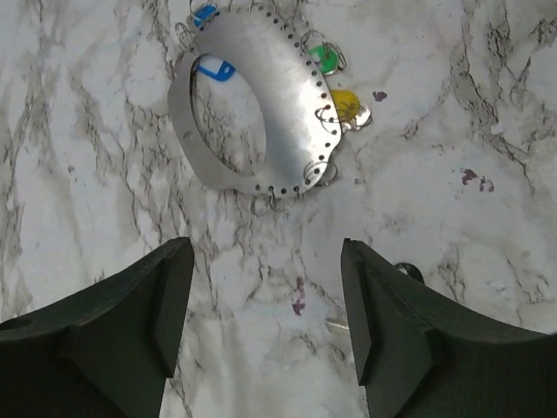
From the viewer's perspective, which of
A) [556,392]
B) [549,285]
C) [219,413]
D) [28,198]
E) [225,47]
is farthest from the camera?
[28,198]

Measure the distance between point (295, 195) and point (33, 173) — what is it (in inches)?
10.42

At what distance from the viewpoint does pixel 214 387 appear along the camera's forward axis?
282mm

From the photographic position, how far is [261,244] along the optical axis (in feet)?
0.94

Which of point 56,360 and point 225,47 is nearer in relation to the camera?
point 56,360

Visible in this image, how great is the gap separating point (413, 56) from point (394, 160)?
73 mm

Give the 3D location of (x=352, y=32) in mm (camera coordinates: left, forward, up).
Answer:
(-54, 287, 127)

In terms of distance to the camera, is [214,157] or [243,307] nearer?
[243,307]

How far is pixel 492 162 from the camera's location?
0.788ft

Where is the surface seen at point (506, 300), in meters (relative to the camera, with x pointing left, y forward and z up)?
(-0.129, 0.227, -0.052)

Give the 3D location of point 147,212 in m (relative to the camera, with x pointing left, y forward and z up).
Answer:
(0.106, 0.327, -0.003)

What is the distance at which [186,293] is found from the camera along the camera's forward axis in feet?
0.47

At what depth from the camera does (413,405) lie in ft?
0.23

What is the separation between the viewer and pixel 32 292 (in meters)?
0.36

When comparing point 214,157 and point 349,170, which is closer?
point 349,170

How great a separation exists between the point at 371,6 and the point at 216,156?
0.16 meters

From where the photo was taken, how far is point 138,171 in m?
0.34

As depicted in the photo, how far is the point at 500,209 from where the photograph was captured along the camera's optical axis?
0.23 metres

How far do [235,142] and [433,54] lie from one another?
152mm

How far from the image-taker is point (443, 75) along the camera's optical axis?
0.26 m

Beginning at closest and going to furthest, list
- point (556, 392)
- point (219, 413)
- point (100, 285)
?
1. point (556, 392)
2. point (100, 285)
3. point (219, 413)

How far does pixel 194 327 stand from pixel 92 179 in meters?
0.16

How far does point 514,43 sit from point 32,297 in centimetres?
42.2
